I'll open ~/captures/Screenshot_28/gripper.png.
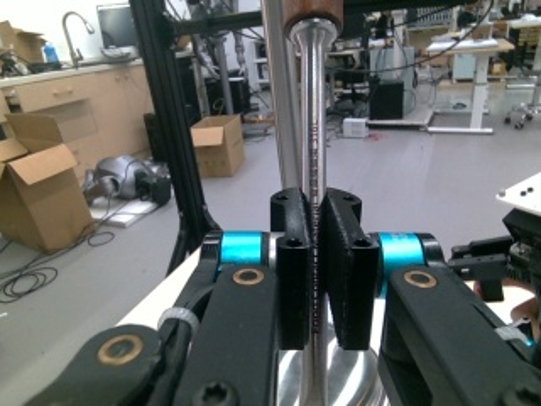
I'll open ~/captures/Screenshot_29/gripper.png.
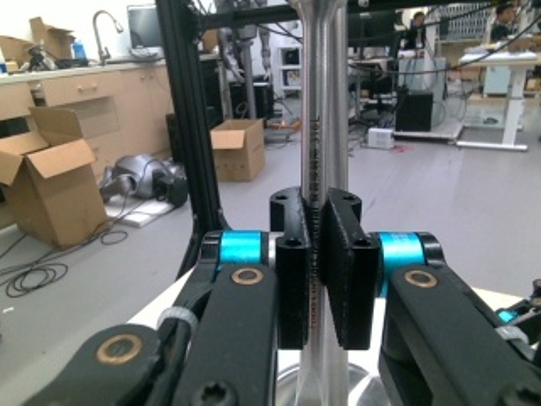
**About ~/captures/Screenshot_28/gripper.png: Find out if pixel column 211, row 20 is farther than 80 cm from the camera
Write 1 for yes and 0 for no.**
1

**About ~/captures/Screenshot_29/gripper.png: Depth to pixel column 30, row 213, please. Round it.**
192 cm.

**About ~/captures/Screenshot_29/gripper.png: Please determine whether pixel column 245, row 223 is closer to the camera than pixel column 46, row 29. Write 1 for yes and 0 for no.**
1

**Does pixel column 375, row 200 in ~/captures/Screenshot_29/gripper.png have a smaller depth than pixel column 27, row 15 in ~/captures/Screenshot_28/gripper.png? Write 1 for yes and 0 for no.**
1

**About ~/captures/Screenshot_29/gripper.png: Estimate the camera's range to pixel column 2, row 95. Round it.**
211 cm.

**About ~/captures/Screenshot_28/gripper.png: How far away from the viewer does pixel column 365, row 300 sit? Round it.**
8 cm.

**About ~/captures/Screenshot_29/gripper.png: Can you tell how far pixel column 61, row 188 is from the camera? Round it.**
183 cm.

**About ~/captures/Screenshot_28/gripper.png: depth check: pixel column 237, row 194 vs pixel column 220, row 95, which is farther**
Pixel column 220, row 95.

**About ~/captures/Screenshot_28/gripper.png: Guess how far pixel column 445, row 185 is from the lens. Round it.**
217 cm.

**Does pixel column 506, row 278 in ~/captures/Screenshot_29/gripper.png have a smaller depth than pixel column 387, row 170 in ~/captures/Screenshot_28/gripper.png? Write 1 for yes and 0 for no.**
1

